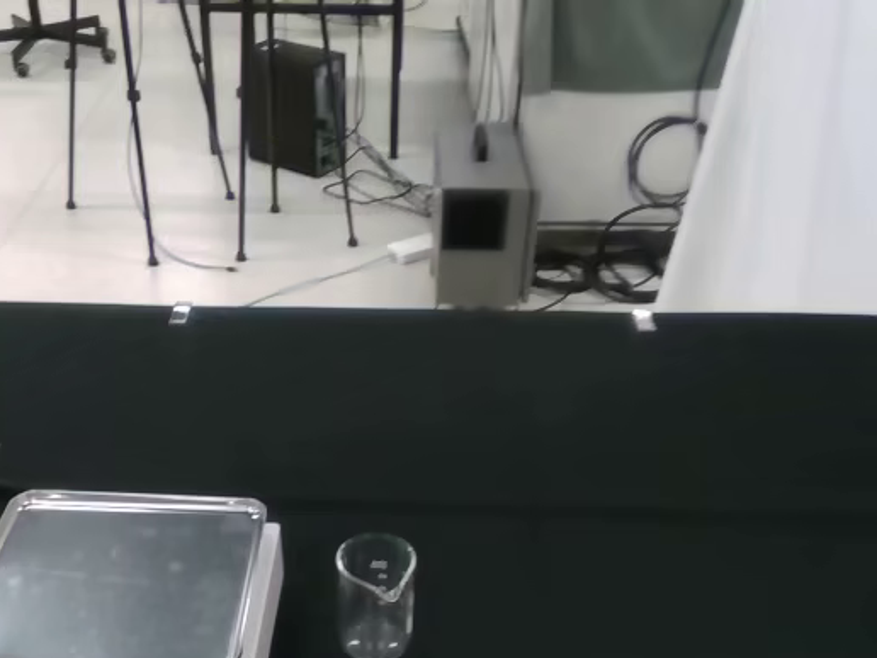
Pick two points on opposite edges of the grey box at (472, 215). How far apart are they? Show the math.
Real span ≈ 23.4 cm
Edges: (432, 215), (537, 215)
Span in pixels = 537 - 432 = 105 px
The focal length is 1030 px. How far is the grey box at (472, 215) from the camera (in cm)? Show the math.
Depth = focal length × real span / span in pixels = 1030 × 23.4 / 105 = 229.5 cm
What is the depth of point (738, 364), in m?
1.042
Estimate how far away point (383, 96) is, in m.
3.822
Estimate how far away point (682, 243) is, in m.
1.909
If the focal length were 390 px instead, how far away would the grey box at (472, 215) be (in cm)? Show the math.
Depth = focal length × real span / span in pixels = 390 × 23.4 / 105 = 86.9 cm
